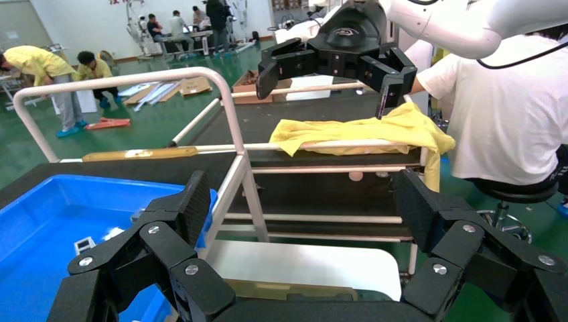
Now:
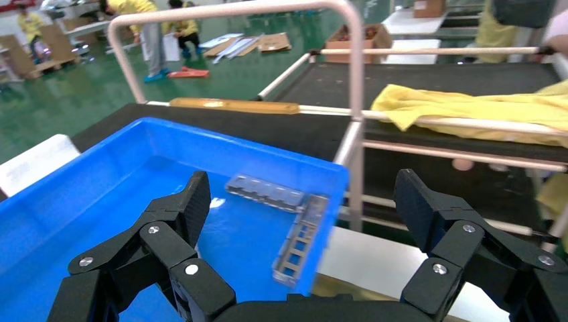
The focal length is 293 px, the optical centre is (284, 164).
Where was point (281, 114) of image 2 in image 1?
[182, 156]
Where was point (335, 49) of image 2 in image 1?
[240, 93]
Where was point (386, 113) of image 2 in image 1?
[278, 144]
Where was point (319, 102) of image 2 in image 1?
[229, 140]
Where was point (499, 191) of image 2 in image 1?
[383, 193]
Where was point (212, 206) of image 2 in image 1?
hidden
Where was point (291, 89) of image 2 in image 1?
[203, 132]
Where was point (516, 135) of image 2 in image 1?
[372, 148]
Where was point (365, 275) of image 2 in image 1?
[261, 273]
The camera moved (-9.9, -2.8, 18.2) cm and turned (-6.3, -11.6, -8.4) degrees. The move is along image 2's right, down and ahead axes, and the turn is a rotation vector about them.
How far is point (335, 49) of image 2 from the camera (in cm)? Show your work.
Match in image 1: (240, 93)
Lens distortion: small
With the camera's turn undone = (240, 93) rotated by (6.3, 11.6, 8.4) degrees = (313, 57)
Disparity in x = 313 − 335 = -22 px
Pixels from centre = 313 − 284 = 29 px
Depth = (focal length × move right − pixels from centre × move ahead) ÷ disparity = (293 × (-9.9) − 29 × 18.2) ÷ (-22) = (-2900.7 − 527.8) ÷ (-22) = -3428.5 ÷ (-22) = 155.8 cm
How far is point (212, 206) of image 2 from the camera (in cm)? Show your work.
Match in image 1: hidden, so can't triangulate
Estimated depth ≈ 42.3 cm
